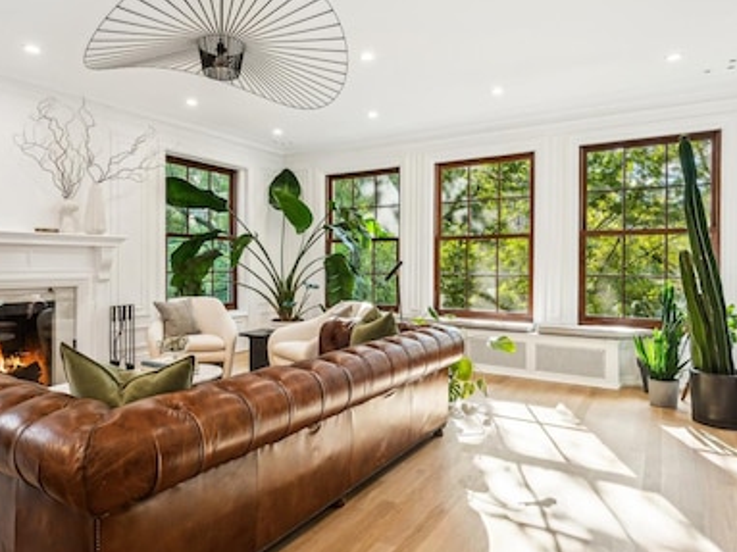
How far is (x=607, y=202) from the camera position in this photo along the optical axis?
18.1 feet

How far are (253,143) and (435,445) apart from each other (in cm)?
469

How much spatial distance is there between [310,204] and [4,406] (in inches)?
229

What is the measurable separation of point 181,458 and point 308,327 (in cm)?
346

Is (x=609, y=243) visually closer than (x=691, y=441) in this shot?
No

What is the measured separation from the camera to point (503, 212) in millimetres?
6045

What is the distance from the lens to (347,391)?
235 centimetres

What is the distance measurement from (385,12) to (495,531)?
3.03 metres

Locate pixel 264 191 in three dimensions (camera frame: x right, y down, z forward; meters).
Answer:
(-1.39, -1.12, 7.12)

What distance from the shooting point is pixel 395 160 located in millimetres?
6648

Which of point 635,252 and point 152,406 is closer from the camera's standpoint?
point 152,406

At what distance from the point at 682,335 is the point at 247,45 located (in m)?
4.02

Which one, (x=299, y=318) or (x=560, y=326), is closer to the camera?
(x=560, y=326)

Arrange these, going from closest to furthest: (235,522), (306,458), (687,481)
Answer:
(235,522), (306,458), (687,481)

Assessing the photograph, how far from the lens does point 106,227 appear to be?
5.11m

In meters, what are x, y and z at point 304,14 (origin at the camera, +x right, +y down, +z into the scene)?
(-0.41, -1.65, 3.42)

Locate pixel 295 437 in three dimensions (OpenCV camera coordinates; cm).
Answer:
(-30, 65, 214)

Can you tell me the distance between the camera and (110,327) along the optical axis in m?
5.07

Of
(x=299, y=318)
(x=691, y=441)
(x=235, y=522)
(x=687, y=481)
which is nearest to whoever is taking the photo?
(x=235, y=522)

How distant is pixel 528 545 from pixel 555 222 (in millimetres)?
3951

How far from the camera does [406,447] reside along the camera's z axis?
314 centimetres

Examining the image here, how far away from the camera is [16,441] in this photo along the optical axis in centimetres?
148

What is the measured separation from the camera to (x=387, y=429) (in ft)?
9.47
